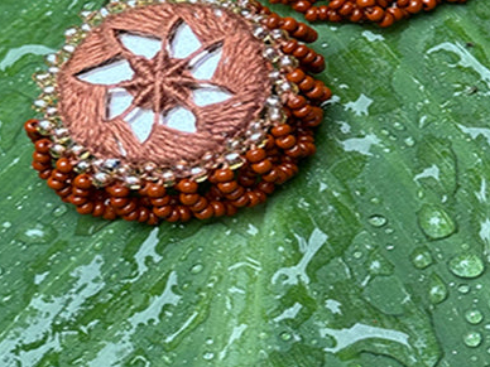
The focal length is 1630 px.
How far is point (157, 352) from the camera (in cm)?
15.5
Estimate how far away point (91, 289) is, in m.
0.16
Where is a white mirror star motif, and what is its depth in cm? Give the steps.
Pixel: (159, 81)
Endpoints: (77, 78), (217, 67)
Size in the image = √((217 − 77)² + (78 − 67)²) = 140 px
Physical size ≈ 1.4 cm
Distance = focal length × physical size ÷ size in the image = 1630 × 1.4 ÷ 140 = 16.3 cm
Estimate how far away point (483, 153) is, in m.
0.16
